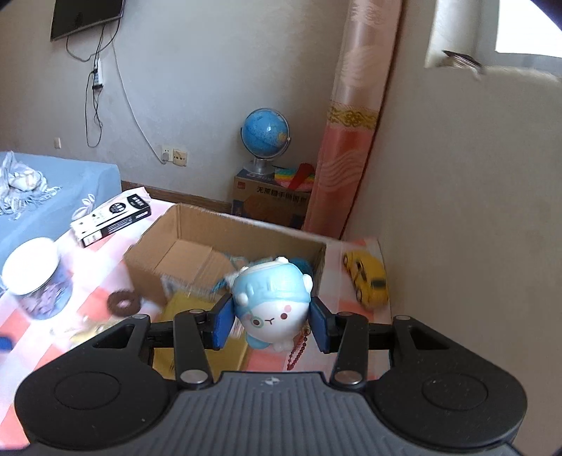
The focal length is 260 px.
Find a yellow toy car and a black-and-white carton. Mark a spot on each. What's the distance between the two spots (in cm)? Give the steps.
Yellow toy car: at (369, 277), depth ≈ 35.5 cm
Black-and-white carton: at (112, 216), depth ≈ 40.8 cm
Gap in the image plane ≈ 43.8 cm
Depth gap = 40.8 − 35.5 = 5.3 cm
Straight-line distance = √(gap in the image plane² + depth gap²) = √(43.8² + 5.3²) = 44.1 cm
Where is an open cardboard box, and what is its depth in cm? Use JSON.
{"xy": [183, 225], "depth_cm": 38.4}
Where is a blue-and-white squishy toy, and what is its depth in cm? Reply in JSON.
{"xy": [272, 302], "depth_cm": 12.0}
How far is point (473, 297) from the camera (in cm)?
18.0
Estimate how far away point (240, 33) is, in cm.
88.7
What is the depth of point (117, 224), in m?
0.404
